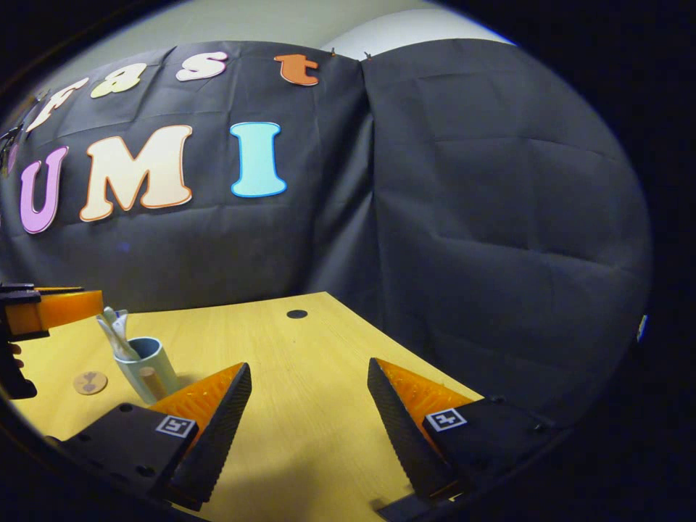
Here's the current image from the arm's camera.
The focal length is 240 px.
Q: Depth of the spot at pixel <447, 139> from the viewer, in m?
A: 0.604 m
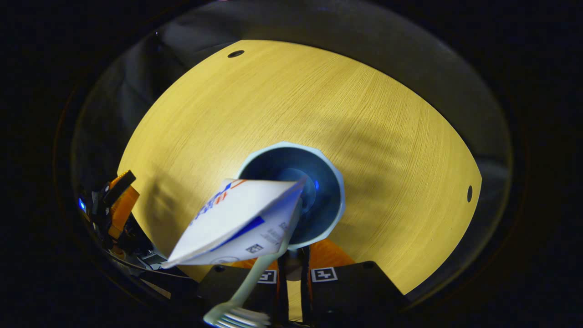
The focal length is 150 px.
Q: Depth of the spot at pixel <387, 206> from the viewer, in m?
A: 0.184 m
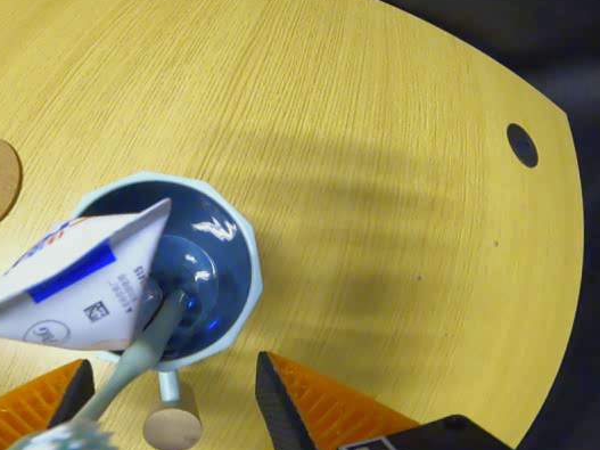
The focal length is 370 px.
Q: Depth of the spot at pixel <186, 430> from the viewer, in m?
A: 0.102 m
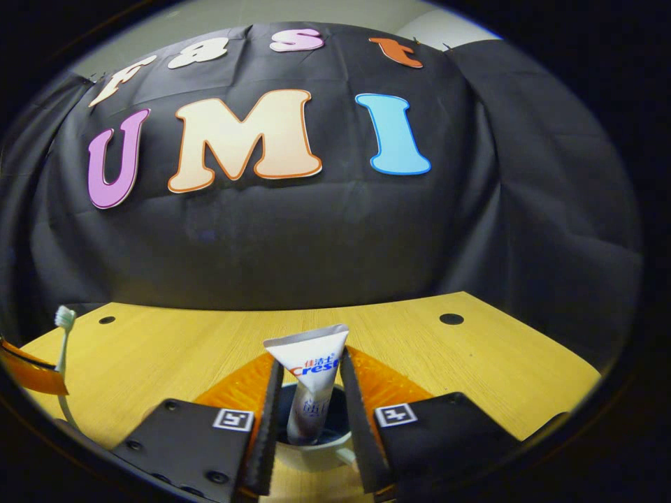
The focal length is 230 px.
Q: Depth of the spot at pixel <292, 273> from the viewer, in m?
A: 0.515 m
